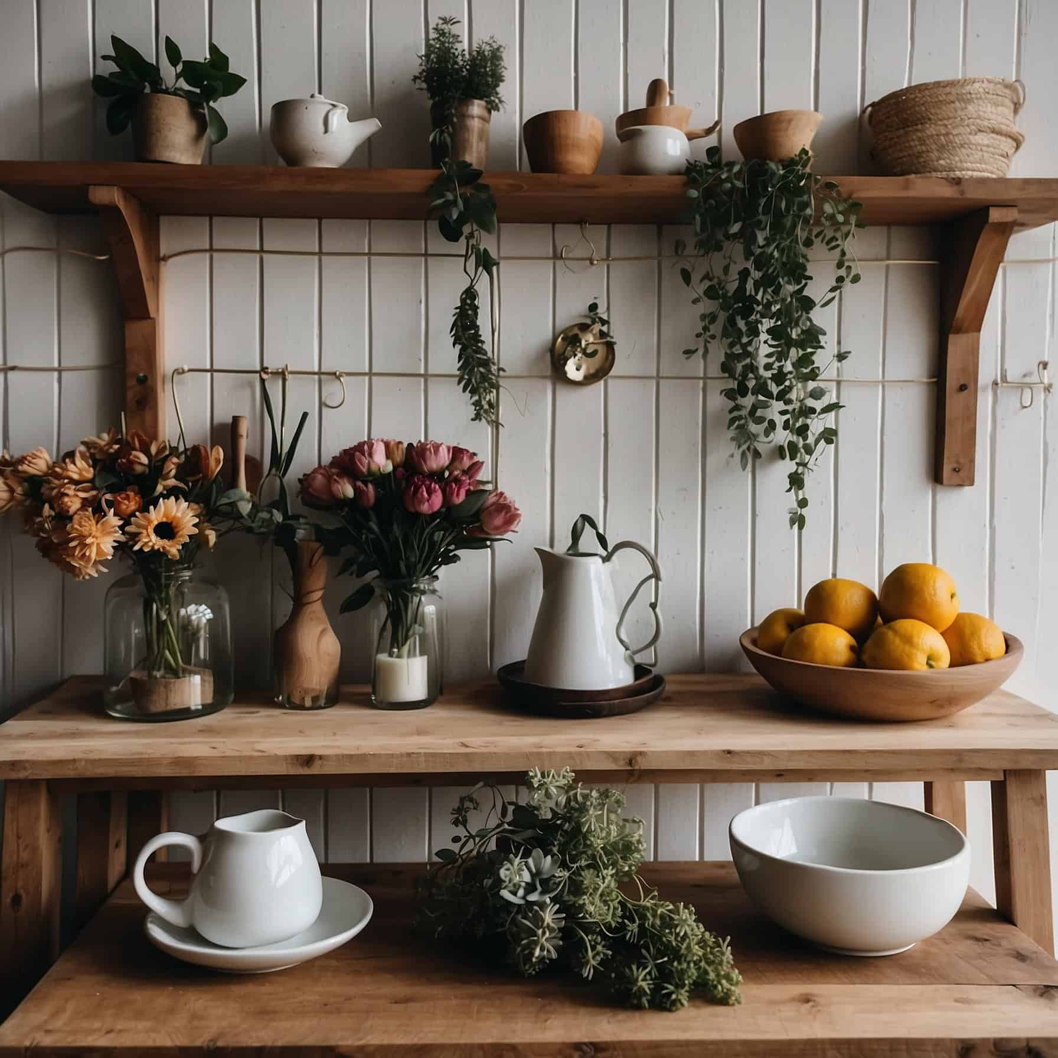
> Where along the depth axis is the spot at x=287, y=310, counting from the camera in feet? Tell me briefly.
5.5 ft from the camera.
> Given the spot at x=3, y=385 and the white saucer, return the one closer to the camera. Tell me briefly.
Closer: the white saucer
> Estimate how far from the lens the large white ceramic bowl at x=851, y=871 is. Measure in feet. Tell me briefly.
Looks like 4.4 ft.
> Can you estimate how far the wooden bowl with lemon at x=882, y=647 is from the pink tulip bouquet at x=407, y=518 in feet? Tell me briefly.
Looks like 1.6 ft.
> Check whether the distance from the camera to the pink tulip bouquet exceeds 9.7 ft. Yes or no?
no
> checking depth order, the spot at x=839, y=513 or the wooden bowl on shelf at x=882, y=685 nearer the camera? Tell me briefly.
The wooden bowl on shelf at x=882, y=685 is the nearer one.
